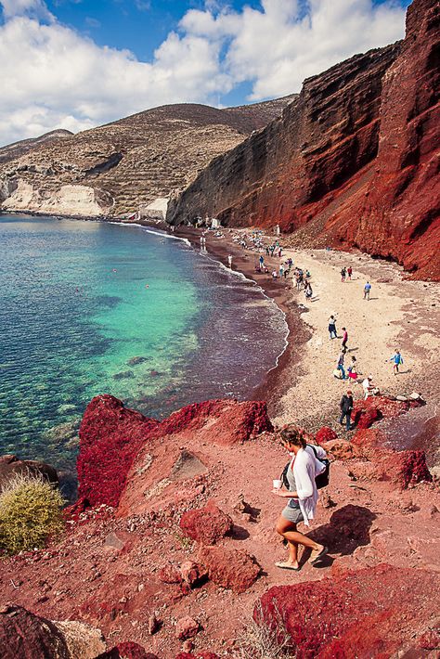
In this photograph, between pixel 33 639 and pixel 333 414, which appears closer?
pixel 33 639

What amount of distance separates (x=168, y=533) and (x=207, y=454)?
2.59 m

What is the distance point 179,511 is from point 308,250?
1912 inches

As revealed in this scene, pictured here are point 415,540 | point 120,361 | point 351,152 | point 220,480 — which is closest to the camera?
point 415,540

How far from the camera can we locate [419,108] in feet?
120

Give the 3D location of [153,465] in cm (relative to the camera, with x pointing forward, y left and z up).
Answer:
(900, 143, -292)

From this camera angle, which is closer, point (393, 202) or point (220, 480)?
point (220, 480)

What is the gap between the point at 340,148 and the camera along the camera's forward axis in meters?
56.4

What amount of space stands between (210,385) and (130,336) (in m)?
9.59

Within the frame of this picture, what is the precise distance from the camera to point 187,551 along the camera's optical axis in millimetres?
5926

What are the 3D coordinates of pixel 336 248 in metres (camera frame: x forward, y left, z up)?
(49.41, -13.74, 9.58)

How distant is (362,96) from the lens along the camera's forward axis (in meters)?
54.8

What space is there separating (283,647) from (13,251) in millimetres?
69312

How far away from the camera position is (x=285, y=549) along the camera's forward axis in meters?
5.67

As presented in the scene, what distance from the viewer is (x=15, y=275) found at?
47.1m

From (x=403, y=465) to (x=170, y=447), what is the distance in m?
4.74

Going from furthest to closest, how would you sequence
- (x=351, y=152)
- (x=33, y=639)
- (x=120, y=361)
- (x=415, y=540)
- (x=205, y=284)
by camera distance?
(x=351, y=152) > (x=205, y=284) > (x=120, y=361) > (x=415, y=540) > (x=33, y=639)

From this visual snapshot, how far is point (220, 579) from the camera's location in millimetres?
5105

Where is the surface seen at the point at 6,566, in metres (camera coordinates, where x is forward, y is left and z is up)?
(6.62, 3.38, -3.75)

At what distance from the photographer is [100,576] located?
5840mm

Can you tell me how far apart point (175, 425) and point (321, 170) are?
55.6 m

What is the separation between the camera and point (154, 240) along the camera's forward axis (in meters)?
76.9
